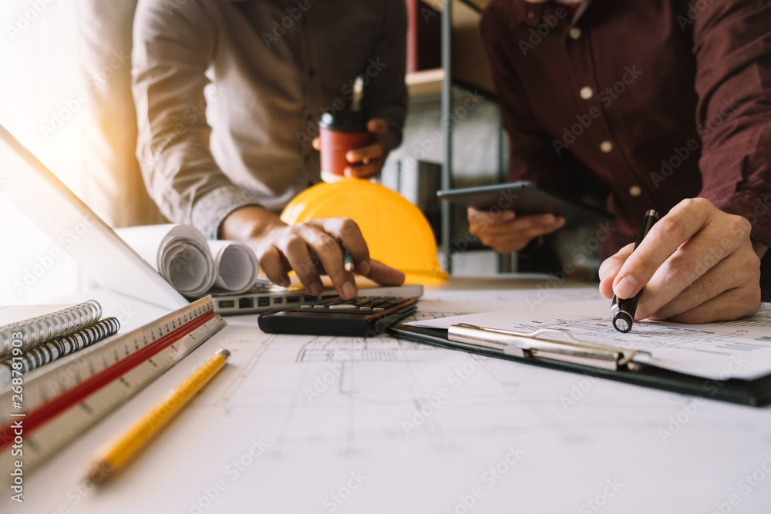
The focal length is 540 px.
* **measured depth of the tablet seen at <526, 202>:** 73 centimeters.
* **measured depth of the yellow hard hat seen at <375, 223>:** 75 centimeters.
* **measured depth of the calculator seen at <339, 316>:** 38 centimeters.
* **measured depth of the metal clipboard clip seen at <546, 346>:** 29 centimeters.
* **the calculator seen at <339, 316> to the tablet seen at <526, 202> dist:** 43 centimeters.
